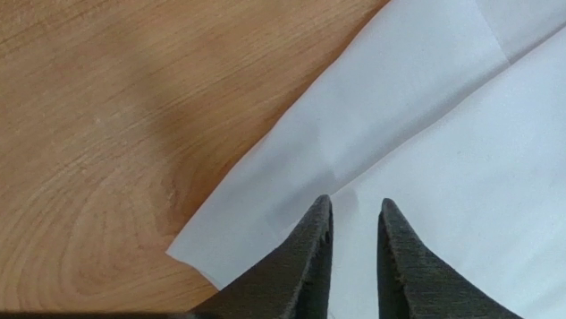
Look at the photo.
Report the depth value at the spot at pixel x=418, y=280.
Looks like 9.3 cm.
Find the distance between the spot at pixel x=500, y=194 and the camera.
Depth: 17.7 cm.
What is the depth value of the spot at pixel x=46, y=174?
It's roughly 16.1 cm from the lens.
What's the distance to the spot at pixel x=256, y=202 from the camera position?
The spot at pixel x=256, y=202 sits about 16.9 cm away.
